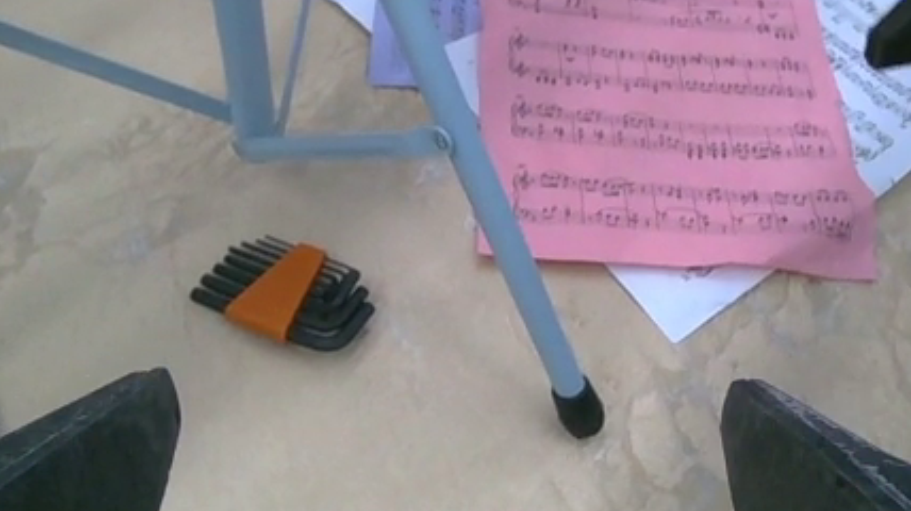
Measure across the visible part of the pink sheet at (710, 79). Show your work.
True span ~ 21.2 cm
Endpoints: (477, 65), (836, 87)
Apparent span = sqrt((836 - 477)**2 + (87 - 65)**2) = 360 px
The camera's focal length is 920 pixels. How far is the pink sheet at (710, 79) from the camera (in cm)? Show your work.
Depth = focal length * true span / apparent span = 920 * 21.2 / 360 = 54.2 cm
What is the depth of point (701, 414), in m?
0.417
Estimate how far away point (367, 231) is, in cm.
45.1
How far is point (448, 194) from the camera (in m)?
0.468
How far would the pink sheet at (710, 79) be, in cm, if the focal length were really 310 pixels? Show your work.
Depth = focal length * true span / apparent span = 310 * 21.2 / 360 = 18.3 cm
